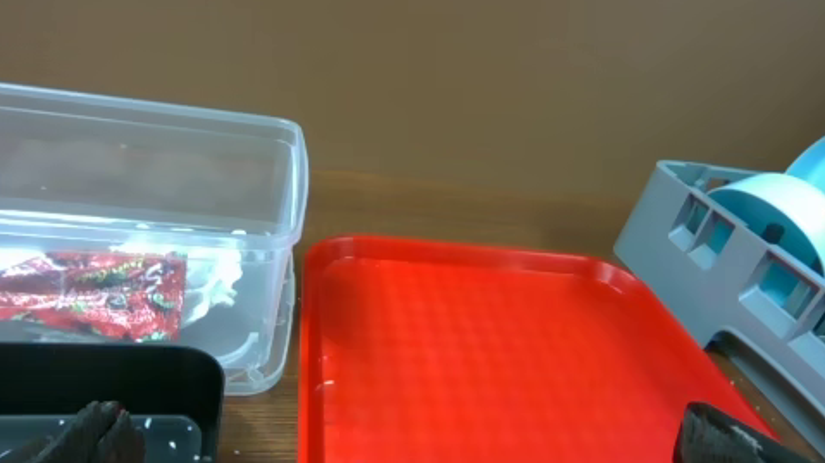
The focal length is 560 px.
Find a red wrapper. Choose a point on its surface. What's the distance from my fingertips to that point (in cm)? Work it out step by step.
Where the fingertips would meet: pixel (403, 432), depth ≈ 9.5 cm
Red wrapper: pixel (107, 295), depth ≈ 32.0 cm
Forward = object depth − fingertip depth = 32.0 − 9.5 = 22.5 cm
Right of the fingertips ≈ -17.3 cm
Down from the fingertips ≈ 0.1 cm
Distance = √(forward² + right² + down²) = √(22.5² + (-17.3)² + 0.1²) = 28.4 cm
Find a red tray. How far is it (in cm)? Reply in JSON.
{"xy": [505, 370], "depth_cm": 37.9}
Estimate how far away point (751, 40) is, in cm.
63.4
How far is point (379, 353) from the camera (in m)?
0.371
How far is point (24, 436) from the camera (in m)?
0.269
